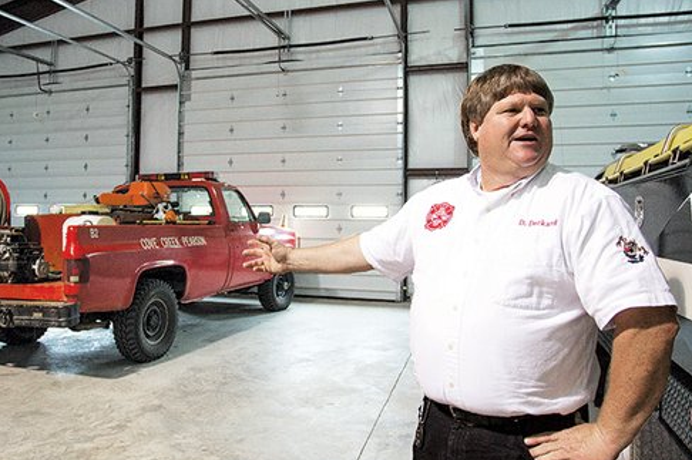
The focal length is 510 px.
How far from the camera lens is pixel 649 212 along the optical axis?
87.3 inches

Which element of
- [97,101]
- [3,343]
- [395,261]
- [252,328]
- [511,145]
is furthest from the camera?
[97,101]

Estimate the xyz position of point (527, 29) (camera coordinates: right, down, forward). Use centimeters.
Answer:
(305, -344, 898)

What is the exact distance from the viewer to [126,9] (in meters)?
10.8

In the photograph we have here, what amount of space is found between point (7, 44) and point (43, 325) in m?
11.0

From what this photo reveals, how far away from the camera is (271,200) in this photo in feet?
32.3

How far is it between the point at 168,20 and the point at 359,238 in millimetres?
10704

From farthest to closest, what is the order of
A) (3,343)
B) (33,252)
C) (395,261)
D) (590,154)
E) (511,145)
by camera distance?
(590,154) → (3,343) → (33,252) → (395,261) → (511,145)

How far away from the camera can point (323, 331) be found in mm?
6613

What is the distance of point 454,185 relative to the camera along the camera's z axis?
1.53 m

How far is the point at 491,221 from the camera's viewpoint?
133 centimetres

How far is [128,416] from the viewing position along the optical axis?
3.45 m

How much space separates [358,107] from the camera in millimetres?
9485

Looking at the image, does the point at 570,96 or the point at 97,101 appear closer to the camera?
the point at 570,96

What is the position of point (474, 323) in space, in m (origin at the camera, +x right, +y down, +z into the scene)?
(0.30, 0.23, 1.27)

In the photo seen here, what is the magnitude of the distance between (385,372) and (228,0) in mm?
8664

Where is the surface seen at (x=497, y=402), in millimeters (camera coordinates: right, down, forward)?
(347, 402, 1246)

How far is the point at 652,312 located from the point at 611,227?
0.63 ft

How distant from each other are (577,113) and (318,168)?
14.6 ft

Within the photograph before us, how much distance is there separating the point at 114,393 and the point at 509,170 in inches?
146

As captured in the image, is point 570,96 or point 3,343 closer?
point 3,343

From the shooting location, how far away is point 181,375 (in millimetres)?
4435

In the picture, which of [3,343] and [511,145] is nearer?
[511,145]
